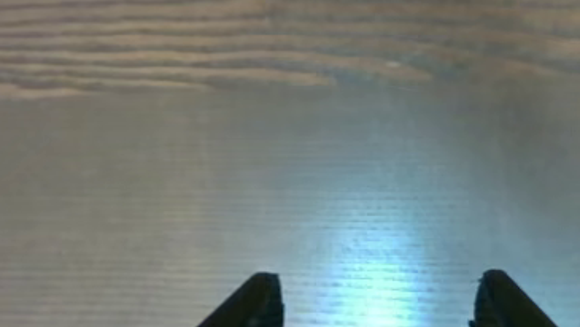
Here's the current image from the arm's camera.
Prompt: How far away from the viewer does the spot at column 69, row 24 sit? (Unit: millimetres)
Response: 342 millimetres.

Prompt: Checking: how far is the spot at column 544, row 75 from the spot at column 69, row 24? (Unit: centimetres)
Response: 29.5 centimetres.

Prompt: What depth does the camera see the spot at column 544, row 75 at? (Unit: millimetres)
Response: 284 millimetres.

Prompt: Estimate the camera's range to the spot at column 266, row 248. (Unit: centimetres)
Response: 34.1 centimetres.

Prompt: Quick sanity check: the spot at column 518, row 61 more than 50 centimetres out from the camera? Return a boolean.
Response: False

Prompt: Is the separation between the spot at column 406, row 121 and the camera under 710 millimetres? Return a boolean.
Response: True

